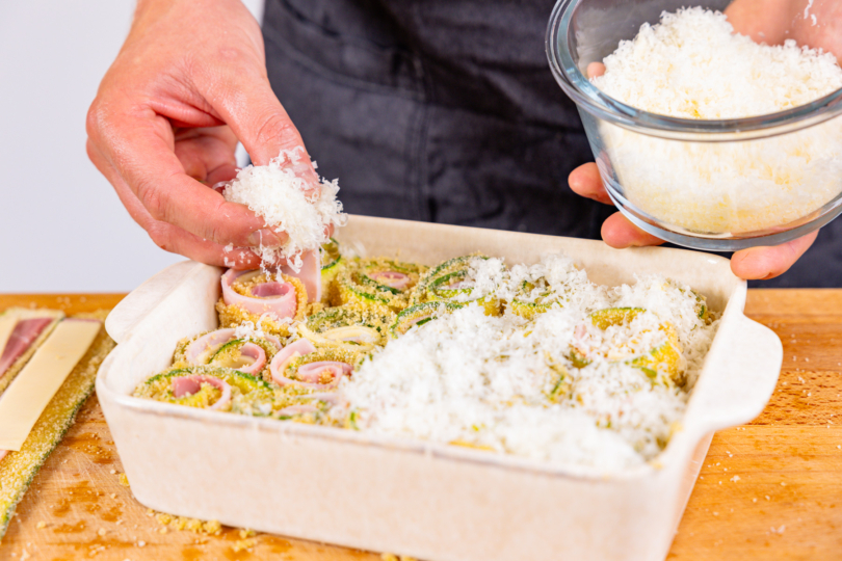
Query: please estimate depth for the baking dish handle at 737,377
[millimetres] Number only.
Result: 461
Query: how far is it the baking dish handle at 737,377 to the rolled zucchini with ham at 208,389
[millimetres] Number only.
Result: 251
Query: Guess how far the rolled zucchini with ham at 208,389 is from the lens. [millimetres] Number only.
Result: 500
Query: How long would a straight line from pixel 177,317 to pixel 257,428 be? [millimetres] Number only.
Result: 142
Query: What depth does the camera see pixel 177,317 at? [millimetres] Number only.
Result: 558
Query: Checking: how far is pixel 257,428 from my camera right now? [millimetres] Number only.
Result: 438
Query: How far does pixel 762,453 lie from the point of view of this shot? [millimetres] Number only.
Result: 535
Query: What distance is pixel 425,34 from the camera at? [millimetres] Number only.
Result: 742
